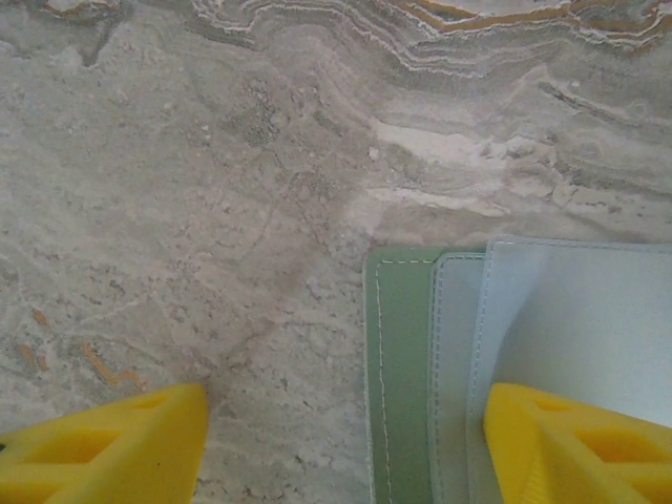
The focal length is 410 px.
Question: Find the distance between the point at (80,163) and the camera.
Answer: It's roughly 99 mm from the lens.

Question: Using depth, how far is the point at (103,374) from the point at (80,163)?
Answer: They're about 51 mm apart.

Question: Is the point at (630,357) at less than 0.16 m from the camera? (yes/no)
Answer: Yes

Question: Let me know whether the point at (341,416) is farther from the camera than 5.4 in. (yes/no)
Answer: No

